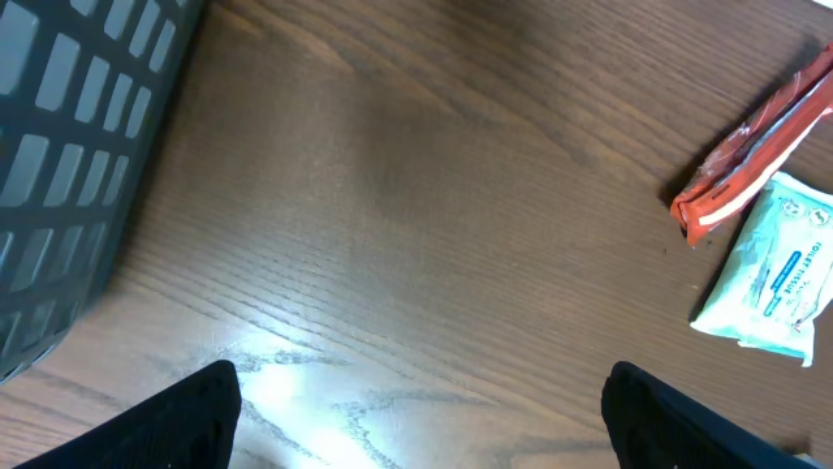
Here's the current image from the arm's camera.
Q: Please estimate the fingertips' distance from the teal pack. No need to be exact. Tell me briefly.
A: It measures 33 cm.
